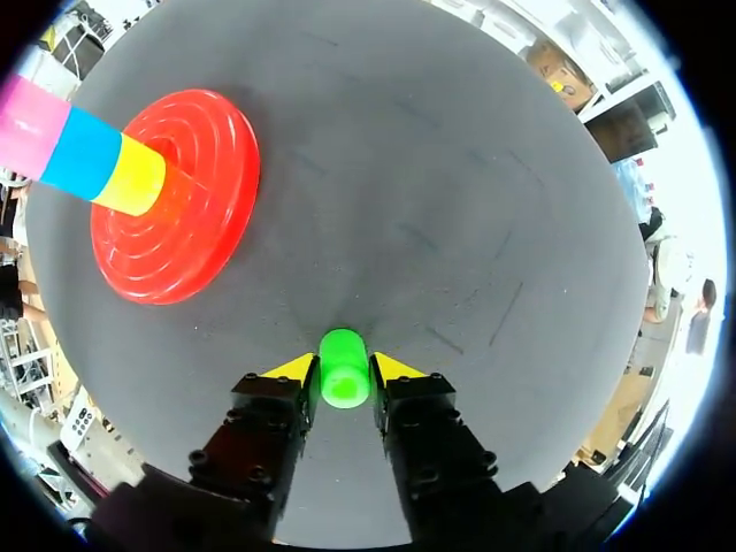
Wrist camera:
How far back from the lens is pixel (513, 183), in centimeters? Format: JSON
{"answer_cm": 16.2}
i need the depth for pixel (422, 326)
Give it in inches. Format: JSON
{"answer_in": 6.3}
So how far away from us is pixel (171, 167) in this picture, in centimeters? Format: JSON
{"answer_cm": 12.2}
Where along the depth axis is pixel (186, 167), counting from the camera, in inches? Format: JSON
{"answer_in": 4.9}
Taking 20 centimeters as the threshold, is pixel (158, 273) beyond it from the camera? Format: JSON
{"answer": false}
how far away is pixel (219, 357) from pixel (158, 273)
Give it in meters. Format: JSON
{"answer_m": 0.074}
